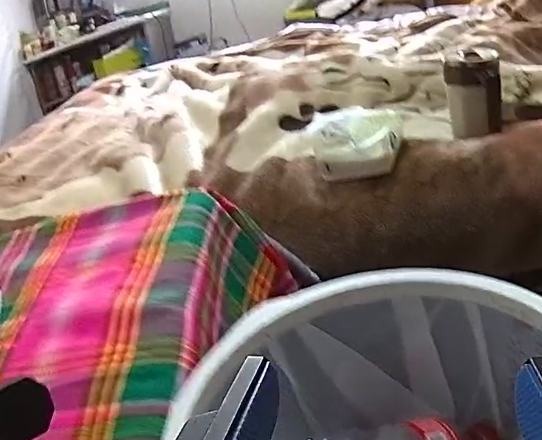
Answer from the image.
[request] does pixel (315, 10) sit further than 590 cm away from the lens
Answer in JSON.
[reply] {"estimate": false}
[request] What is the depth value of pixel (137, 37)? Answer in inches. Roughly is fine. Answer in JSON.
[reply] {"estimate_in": 93}
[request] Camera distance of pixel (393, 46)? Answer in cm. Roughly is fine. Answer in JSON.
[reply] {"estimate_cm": 124}
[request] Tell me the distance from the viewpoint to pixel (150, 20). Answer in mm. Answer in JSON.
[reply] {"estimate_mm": 2355}
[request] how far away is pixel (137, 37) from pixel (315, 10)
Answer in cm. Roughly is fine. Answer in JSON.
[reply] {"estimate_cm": 88}
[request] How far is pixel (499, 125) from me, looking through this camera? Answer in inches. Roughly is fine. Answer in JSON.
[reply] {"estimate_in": 26}
